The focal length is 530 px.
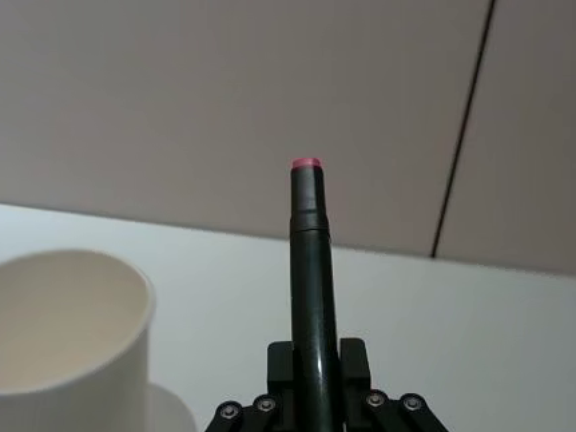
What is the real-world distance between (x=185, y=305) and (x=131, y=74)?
18.3 centimetres

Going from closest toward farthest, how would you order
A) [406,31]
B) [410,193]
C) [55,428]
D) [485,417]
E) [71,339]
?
[55,428], [71,339], [485,417], [406,31], [410,193]

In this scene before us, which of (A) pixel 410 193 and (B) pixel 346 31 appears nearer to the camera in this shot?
(B) pixel 346 31

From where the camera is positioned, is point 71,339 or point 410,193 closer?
point 71,339

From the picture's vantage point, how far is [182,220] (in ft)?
1.568

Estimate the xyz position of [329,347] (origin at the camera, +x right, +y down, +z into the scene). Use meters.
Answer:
(0.013, 0.040, 0.163)

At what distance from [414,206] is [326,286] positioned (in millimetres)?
281

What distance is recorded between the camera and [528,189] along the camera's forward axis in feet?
1.350

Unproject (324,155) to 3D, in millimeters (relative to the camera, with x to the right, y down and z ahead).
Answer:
(29, -49, 423)

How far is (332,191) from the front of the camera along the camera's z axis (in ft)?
1.445

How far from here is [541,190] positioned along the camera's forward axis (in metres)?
0.410

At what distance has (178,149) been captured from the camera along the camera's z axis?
44.0 centimetres

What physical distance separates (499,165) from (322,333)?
0.295 meters

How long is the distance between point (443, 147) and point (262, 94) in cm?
14.6

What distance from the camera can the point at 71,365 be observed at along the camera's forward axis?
274 millimetres

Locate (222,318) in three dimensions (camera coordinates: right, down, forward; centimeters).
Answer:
(-4.8, 7.5, 38.9)

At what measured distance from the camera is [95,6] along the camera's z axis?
0.385 meters

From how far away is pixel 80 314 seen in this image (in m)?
0.270

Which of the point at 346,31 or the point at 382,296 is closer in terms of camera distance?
the point at 346,31

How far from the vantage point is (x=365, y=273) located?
44.0 centimetres

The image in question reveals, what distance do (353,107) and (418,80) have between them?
52 millimetres

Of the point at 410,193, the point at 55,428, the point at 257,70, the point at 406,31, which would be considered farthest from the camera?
the point at 410,193

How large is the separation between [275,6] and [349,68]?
0.225 feet
